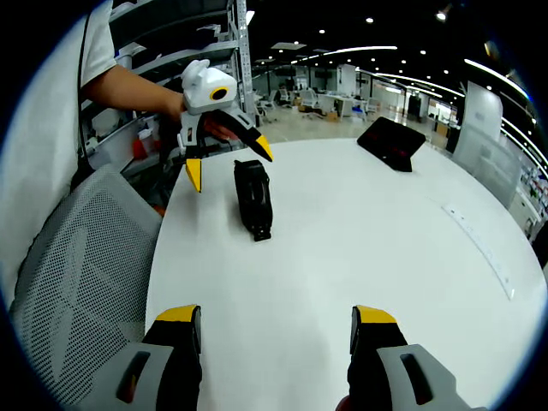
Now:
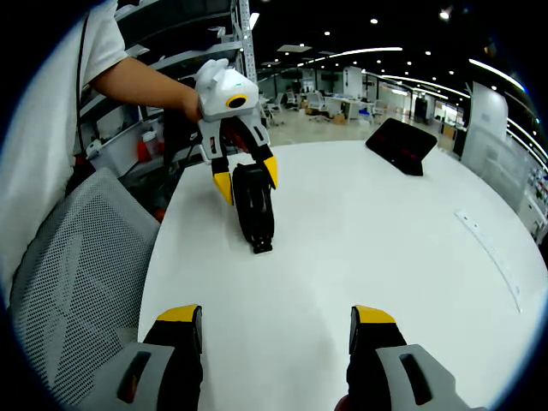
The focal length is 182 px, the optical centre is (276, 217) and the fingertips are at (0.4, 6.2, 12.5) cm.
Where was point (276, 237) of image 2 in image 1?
[274, 227]
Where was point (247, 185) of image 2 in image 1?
[248, 179]
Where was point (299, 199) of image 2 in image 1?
[294, 193]
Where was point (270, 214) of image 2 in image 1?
[268, 206]
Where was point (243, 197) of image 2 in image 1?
[244, 190]
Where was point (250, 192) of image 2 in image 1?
[252, 185]
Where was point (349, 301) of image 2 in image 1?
[348, 300]
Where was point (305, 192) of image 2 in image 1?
[299, 187]
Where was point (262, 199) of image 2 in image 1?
[262, 191]
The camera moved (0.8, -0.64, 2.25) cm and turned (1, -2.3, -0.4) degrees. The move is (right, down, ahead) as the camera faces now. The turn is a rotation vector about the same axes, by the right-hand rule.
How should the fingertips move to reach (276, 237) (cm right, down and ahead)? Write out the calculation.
Match in image 1: (274, 227)
Lens distortion: small
Without the rotation = (274, 227) rotated by (-1, 2.3, 0.4) degrees = (281, 230)
Shift in y = 230 - 237 = -7 px, too small to triangulate
Estimated depth ≈ 25.3 cm
Right of the camera = (x - centre x) * depth / focal length = (276 - 276) * 25.3 / 182 = 0.0 cm
Down from the camera = (y - centre y) * depth / focal length = (237 - 217) * 25.3 / 182 = 2.8 cm
Offset = (right, down, depth) - fingertips = (0.0, 2.8, 25.3) - (0.4, 6.2, 12.5) = (-0.4, -3.4, 12.8) cm
Would closing now pinch that exact spot? no
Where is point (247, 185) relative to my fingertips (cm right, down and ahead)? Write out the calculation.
Match in image 1: (248, 179)
Lens distortion: small
Without the rotation = (248, 179) rotated by (-1, 2.3, 0.4) degrees = (256, 182)
Shift in x = 256 - 247 = 9 px, too small to triangulate
Estimated depth ≈ 21.9 cm
Right of the camera = (x - centre x) * depth / focal length = (247 - 276) * 21.9 / 182 = -3.5 cm
Down from the camera = (y - centre y) * depth / focal length = (185 - 217) * 21.9 / 182 = -3.9 cm
Offset = (right, down, depth) - fingertips = (-3.5, -3.9, 21.9) - (0.4, 6.2, 12.5) = (-3.9, -10.1, 9.4) cm
Would closing now pinch that exact spot? no
